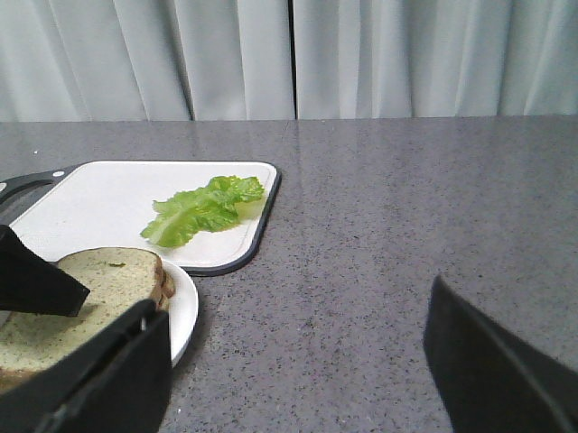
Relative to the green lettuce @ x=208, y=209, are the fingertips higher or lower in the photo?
The fingertips are lower in the photo.

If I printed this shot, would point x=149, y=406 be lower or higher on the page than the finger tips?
Point x=149, y=406 is lower in the shot.

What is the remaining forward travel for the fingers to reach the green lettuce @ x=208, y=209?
14.8 inches or so.

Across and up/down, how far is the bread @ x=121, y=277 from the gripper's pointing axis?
Aligning the claw with the bread @ x=121, y=277 in the gripper frame takes 5.8 inches left and 4.8 inches down.

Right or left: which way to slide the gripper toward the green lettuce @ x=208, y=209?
Should be left.

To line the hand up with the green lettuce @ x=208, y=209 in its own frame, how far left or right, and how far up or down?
It's 3.7 inches left and 4.4 inches down in the gripper's frame.

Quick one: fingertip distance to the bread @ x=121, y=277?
That's about 12.0 inches.

